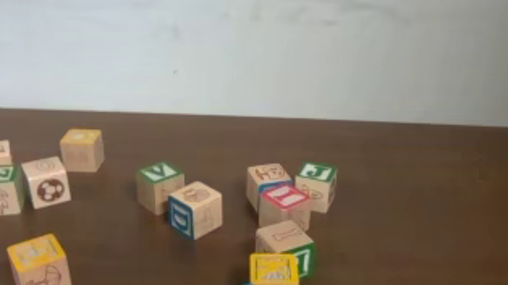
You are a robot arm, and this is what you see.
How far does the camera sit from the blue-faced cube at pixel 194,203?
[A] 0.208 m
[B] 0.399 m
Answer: [B] 0.399 m
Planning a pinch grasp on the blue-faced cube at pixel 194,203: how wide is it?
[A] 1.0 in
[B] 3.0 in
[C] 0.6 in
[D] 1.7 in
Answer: [D] 1.7 in
